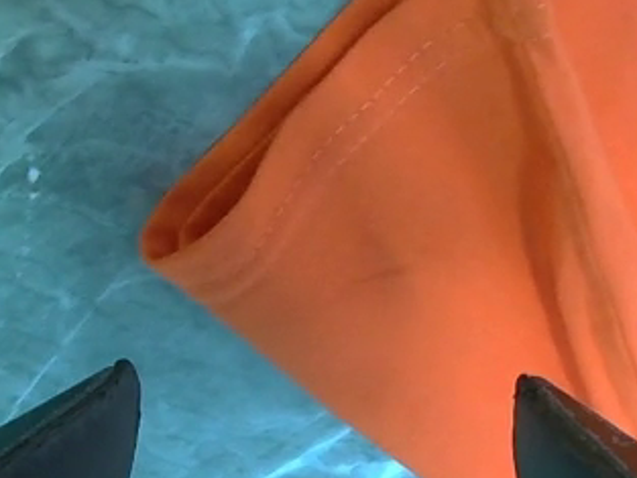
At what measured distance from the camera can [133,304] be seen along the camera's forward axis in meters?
0.186

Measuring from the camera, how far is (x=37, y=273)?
0.175 meters

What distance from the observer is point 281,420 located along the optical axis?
0.218 meters

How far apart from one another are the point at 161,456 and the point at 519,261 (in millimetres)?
111

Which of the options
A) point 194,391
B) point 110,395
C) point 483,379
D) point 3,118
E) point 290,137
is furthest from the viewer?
point 483,379

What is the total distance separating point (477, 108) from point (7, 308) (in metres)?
0.117

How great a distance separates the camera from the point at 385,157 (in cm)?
19.1

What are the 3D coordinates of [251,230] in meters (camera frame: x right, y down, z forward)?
(-0.015, -0.002, 0.188)

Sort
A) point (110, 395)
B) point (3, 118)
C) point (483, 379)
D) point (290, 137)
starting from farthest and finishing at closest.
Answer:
point (483, 379) > point (290, 137) > point (3, 118) > point (110, 395)

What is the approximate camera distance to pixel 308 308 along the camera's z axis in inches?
8.00

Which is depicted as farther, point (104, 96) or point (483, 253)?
point (483, 253)

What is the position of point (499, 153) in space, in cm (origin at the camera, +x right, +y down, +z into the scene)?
(4.6, -2.1, 20.1)

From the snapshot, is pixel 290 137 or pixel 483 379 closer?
pixel 290 137

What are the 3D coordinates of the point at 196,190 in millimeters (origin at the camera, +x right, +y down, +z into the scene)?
(-27, -10, 178)

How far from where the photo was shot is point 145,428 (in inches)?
8.04

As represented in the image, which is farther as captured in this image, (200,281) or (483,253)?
(483,253)

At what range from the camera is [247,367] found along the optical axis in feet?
0.675

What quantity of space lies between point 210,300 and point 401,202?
2.07 inches

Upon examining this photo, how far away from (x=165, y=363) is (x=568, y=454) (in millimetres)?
115

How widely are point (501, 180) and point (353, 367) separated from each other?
0.211 feet

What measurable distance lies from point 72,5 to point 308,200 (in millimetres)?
66

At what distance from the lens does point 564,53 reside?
19.4 centimetres

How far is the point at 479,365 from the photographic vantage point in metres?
0.234
